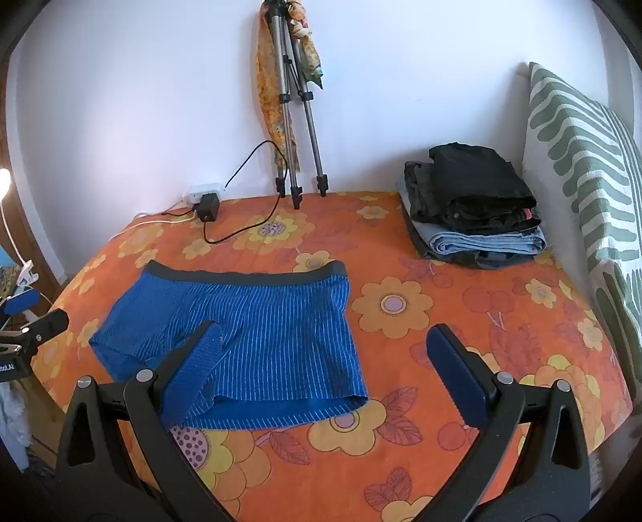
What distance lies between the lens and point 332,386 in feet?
0.677

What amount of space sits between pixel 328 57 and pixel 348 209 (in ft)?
1.162

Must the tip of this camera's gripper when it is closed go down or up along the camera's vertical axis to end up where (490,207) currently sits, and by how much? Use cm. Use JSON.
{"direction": "up", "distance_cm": 10.6}

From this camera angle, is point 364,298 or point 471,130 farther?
point 471,130

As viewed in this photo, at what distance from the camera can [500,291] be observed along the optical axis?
28.7cm

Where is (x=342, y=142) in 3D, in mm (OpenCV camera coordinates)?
(46, -257, 535)

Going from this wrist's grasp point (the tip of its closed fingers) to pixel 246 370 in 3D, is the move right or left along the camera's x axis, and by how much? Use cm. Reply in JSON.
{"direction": "left", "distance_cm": 7.9}

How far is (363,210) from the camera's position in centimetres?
51.5

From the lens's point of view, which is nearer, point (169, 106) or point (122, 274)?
point (122, 274)

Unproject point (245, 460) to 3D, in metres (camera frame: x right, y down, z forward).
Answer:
(-0.067, 0.181, 0.152)

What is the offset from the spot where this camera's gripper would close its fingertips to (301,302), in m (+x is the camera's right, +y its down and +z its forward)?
(-0.027, 0.024, 0.171)

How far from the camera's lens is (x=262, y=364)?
0.762 feet

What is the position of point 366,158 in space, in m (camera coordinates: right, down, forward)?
(0.106, -0.225, 0.550)

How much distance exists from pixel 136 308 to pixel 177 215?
380 millimetres

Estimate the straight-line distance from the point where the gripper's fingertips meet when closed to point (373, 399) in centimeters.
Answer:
13.1

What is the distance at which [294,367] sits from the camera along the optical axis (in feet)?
0.751

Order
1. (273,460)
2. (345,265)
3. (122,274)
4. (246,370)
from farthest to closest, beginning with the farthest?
1. (122,274)
2. (345,265)
3. (246,370)
4. (273,460)

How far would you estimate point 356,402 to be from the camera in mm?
195

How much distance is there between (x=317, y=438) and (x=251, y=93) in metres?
0.636

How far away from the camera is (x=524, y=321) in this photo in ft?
0.781

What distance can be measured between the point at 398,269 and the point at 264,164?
16.62 inches

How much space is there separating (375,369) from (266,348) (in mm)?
117

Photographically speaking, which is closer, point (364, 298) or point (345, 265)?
point (364, 298)

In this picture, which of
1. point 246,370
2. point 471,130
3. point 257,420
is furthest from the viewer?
point 471,130

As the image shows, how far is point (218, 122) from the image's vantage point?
1.703ft

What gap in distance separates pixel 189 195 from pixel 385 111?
0.515m

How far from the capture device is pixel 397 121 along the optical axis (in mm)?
489
